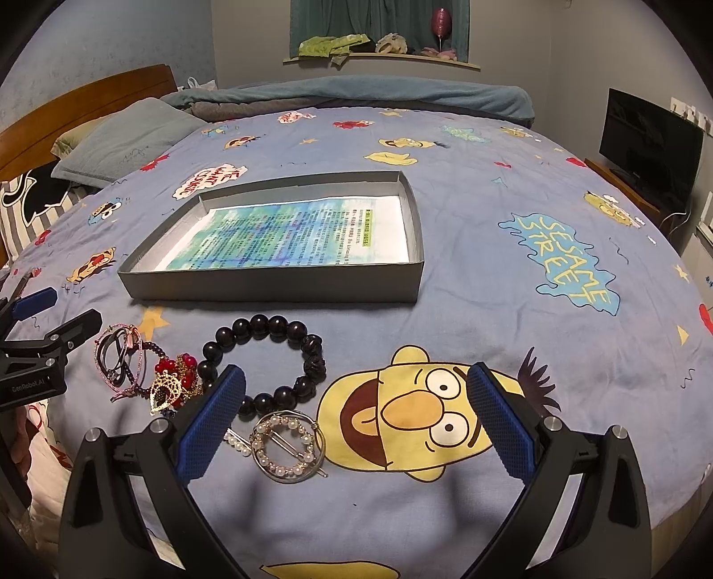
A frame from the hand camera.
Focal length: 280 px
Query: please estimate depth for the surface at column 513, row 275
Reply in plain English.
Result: The surface at column 513, row 275 sits 219 millimetres from the camera.
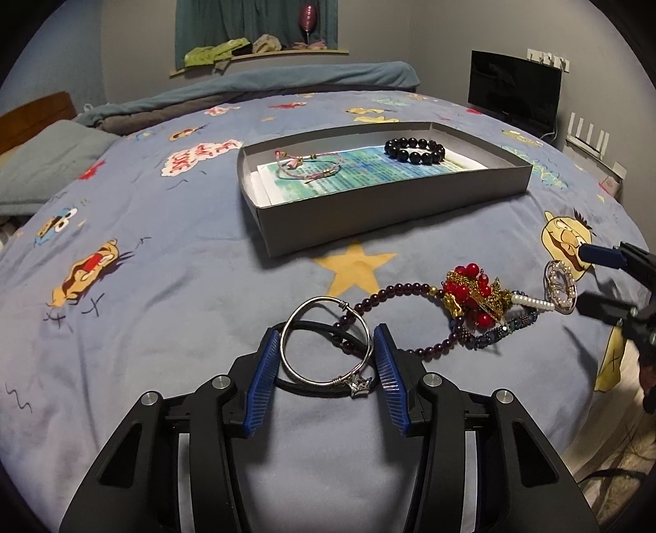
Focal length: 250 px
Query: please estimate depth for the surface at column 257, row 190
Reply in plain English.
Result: The surface at column 257, row 190 sits 238 millimetres from the camera.
